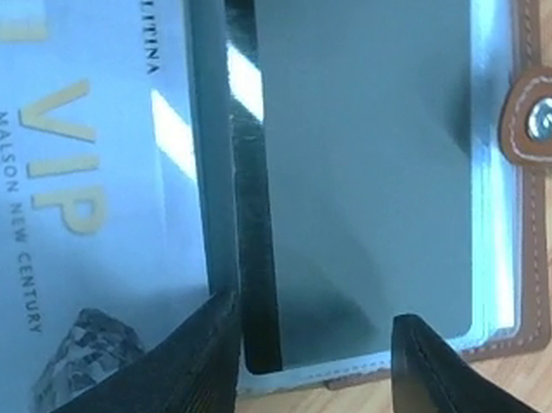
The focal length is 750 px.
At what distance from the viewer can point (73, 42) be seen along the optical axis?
0.423ft

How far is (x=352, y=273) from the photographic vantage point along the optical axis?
15.7 cm

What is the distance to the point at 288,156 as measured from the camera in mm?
147

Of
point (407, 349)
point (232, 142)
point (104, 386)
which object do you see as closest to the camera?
point (104, 386)

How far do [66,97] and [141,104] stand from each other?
1.3 cm

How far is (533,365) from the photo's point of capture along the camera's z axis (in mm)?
197

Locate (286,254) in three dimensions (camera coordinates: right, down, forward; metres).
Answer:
(0.002, 0.010, 0.150)

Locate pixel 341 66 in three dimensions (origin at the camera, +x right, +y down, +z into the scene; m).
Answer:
(0.013, -0.028, 0.149)

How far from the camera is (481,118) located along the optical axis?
16.4 cm

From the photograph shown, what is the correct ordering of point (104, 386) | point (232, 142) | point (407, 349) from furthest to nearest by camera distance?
point (232, 142), point (407, 349), point (104, 386)

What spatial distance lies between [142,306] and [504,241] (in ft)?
0.28

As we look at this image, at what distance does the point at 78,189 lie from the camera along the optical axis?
0.13 meters

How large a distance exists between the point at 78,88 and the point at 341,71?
51mm

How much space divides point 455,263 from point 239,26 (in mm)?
71

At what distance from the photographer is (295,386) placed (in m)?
0.16

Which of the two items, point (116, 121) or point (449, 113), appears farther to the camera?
point (449, 113)

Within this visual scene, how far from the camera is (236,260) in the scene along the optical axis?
0.15 meters

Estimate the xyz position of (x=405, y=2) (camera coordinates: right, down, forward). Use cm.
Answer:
(2.7, -4.2, 15.2)

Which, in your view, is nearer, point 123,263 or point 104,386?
point 104,386

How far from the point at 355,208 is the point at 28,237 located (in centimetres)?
6.4

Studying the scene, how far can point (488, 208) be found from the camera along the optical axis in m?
0.17

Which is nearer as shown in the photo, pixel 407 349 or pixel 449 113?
pixel 407 349

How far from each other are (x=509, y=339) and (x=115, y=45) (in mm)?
122
